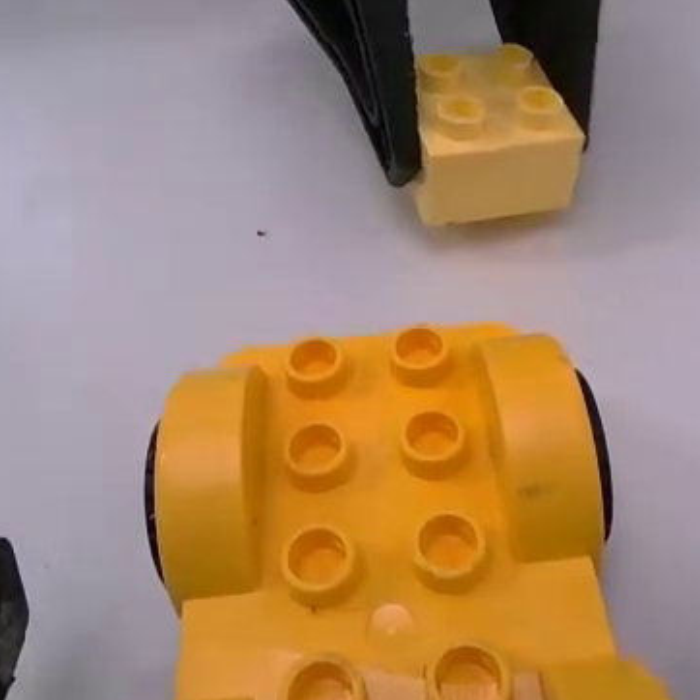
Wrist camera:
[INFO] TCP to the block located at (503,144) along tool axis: 3 inches
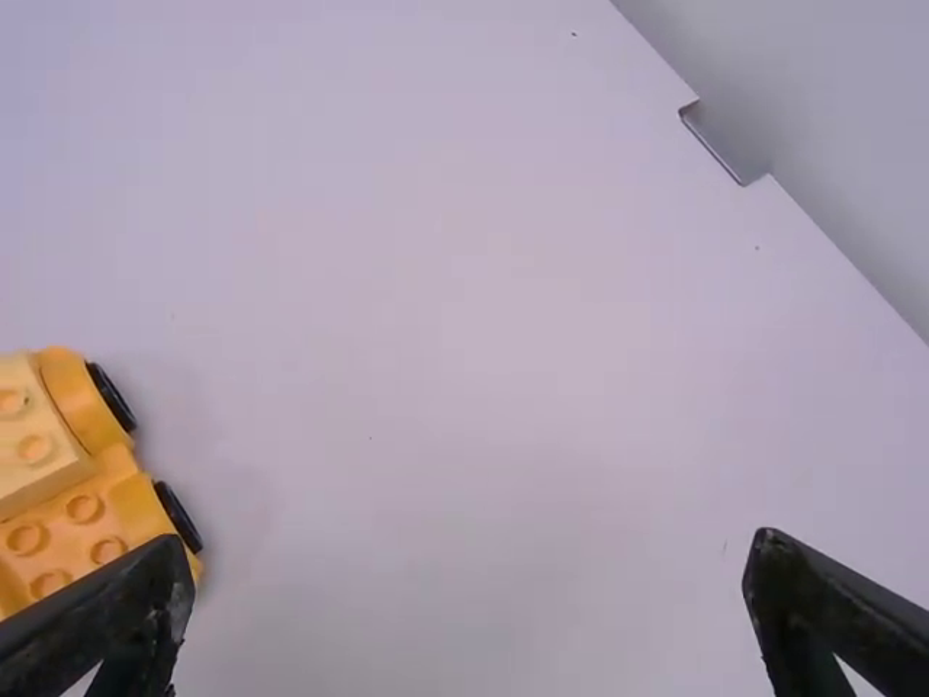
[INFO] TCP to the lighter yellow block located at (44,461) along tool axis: 2 inches
